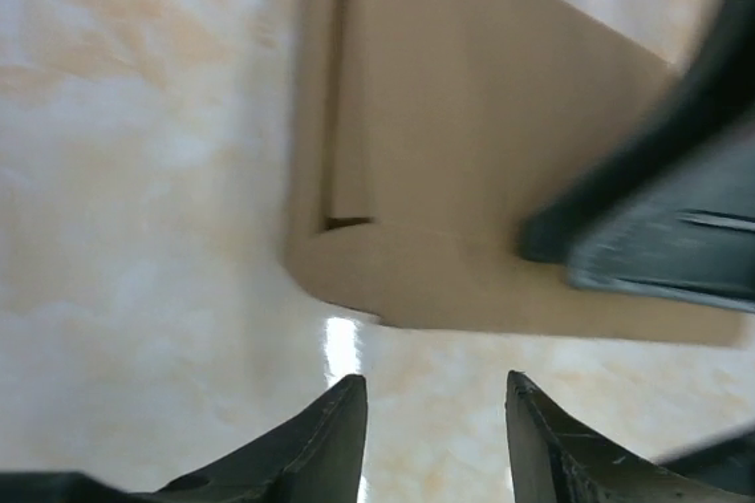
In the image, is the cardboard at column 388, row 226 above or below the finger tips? above
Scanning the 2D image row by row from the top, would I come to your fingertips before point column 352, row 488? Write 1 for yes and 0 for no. 1
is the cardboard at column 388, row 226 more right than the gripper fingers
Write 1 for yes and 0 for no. 0
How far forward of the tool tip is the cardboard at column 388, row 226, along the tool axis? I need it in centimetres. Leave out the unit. 4.3
